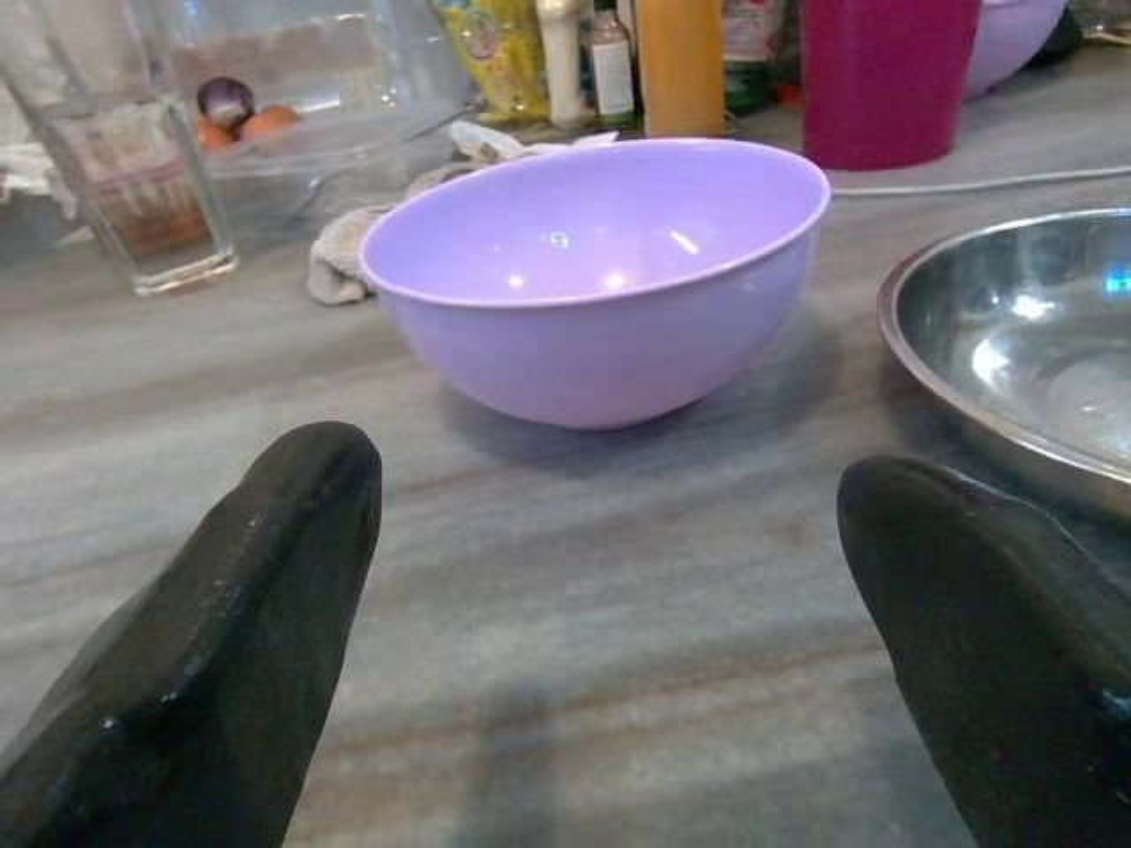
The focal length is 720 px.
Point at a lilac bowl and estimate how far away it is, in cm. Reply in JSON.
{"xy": [598, 278], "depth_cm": 27.3}
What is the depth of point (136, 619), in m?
0.060
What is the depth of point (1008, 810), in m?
0.068
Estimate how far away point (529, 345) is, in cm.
17.6
